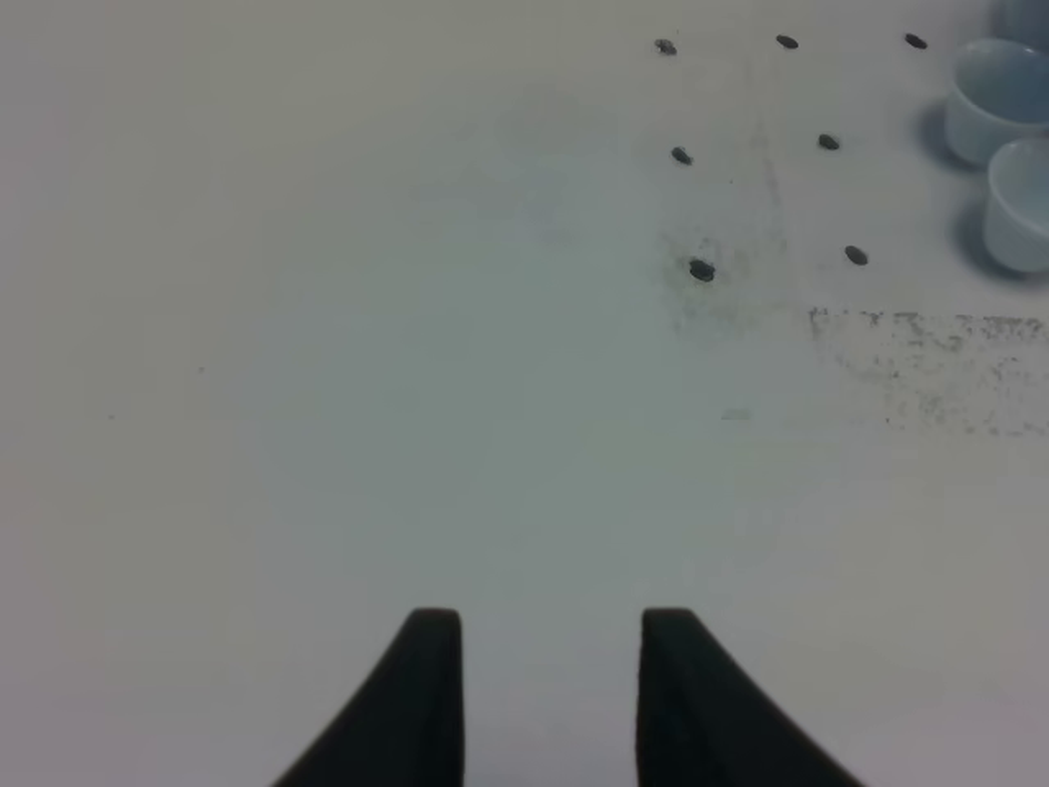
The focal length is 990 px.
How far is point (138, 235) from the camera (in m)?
0.426
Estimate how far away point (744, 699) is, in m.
0.096
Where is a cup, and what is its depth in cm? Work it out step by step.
Position in the image: (1018, 172)
Opposite edges: (1016, 141), (1016, 269)
Size in the image = 269 - 141 = 128 px
True size ≈ 5.5 cm
Distance from the camera = focal length × true size / size in the image = 990 × 5.5 / 128 = 42.5 cm
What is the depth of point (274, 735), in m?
0.322
